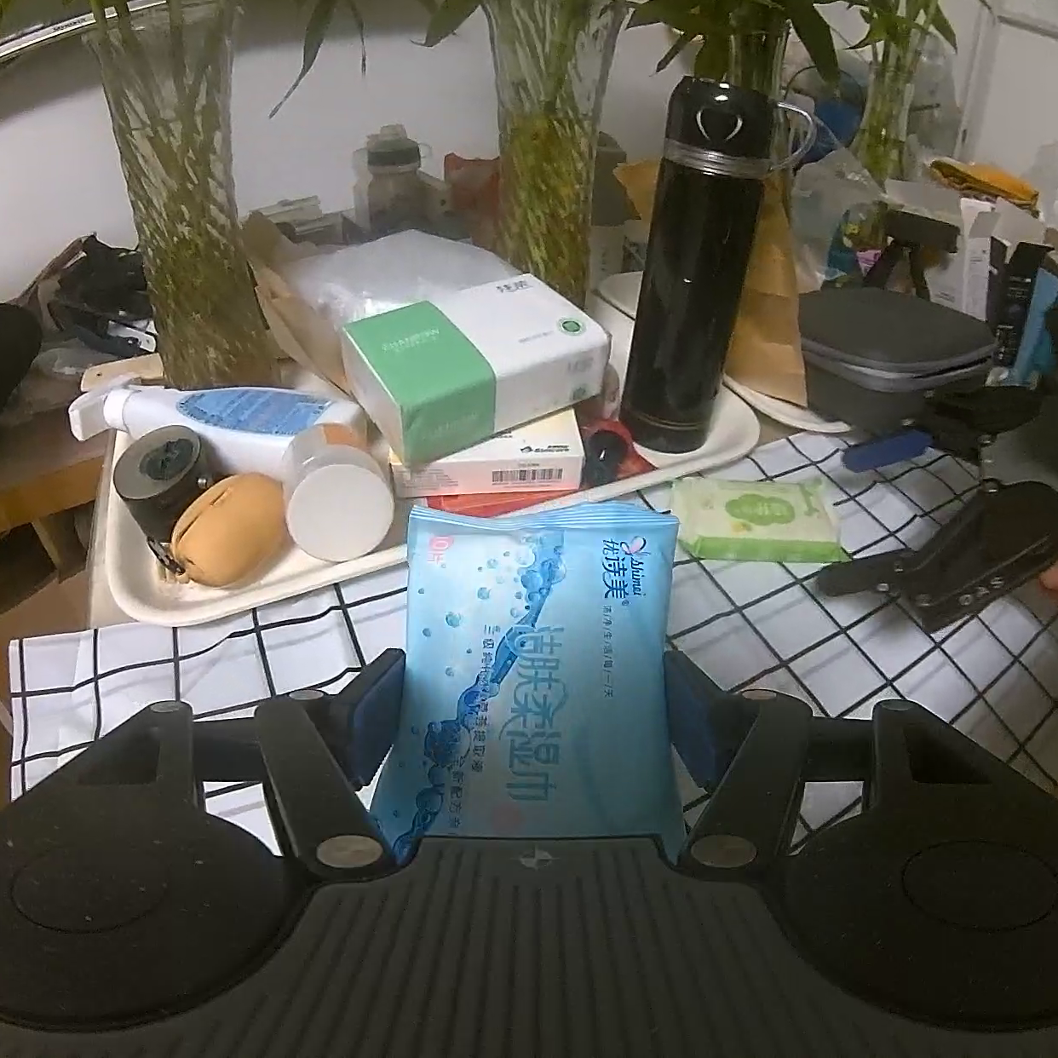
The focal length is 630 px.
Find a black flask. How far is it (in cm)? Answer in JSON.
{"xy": [712, 168], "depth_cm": 29.9}
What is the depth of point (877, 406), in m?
0.404
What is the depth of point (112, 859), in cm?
4.9
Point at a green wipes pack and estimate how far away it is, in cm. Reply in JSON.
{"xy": [447, 371], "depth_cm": 32.1}
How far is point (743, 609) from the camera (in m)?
0.322
